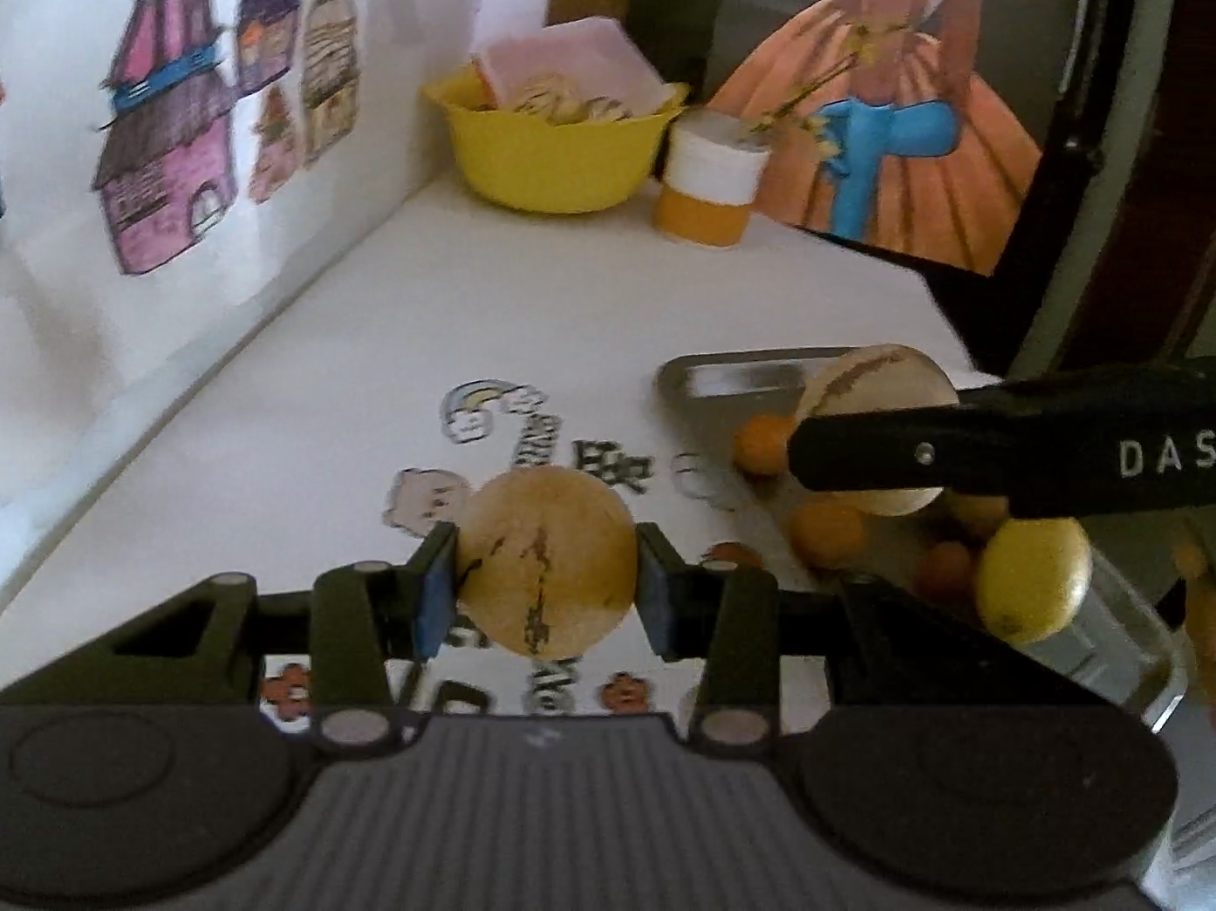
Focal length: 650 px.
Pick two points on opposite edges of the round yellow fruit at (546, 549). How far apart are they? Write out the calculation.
True size ~ 4.3 cm
Opposite edges: (546, 466), (546, 658)
Size in pixels = 658 - 466 = 192 px
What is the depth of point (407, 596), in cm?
10.3
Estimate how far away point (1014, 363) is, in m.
0.989
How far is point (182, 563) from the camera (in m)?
0.206
